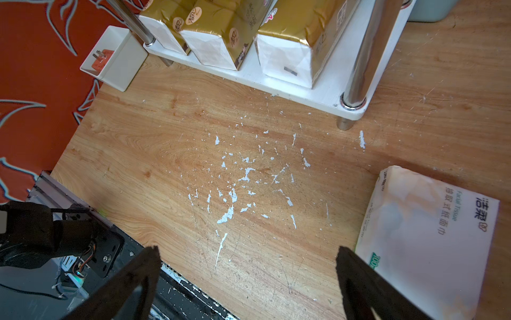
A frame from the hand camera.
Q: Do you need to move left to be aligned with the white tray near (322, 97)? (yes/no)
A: No
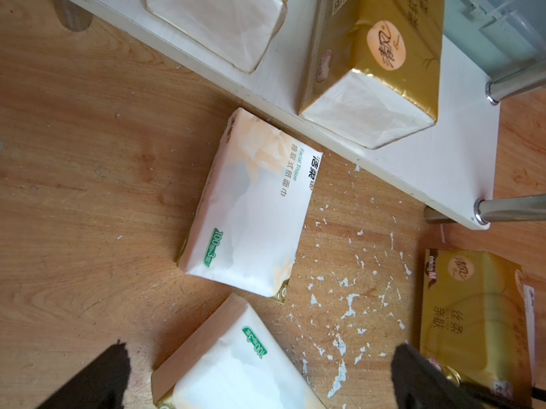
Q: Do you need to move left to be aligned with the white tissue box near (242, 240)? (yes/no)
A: Yes
